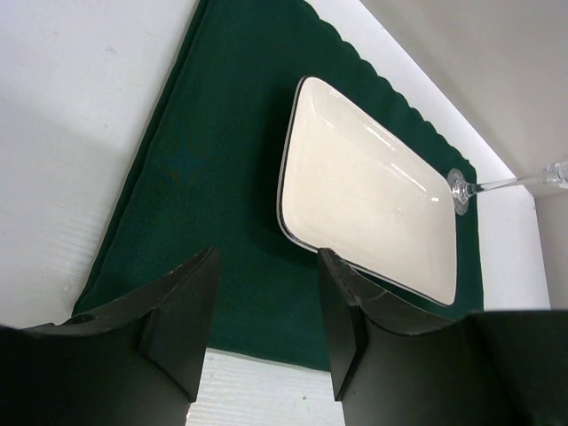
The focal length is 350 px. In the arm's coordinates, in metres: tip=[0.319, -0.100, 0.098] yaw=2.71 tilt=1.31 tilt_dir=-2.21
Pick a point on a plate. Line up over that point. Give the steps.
Plate: at (373, 195)
Where the gripper would land: (188, 282)
Offset right in the picture ≈ 0.178 m
Offset up in the picture ≈ 0.102 m
Picture right, in the arm's axes = (cos(yaw), sin(yaw)) = (cos(2.71), sin(2.71)) = (-0.908, 0.418)
Picture up, in the arm's axes = (-sin(yaw), cos(yaw)) = (-0.418, -0.908)
Move = offset right * picture right + offset up * picture up = 0.178 * (-0.908, 0.418) + 0.102 * (-0.418, -0.908) = (-0.204, -0.018) m
Goal = tip + move = (0.319, -0.100) + (-0.204, -0.018) = (0.115, -0.118) m
Distance to move = sqrt((-0.204)^2 + (-0.018)^2) = 0.205 m
Lined up before moving (within 0.02 m)? 0.205 >= 0.02, so no
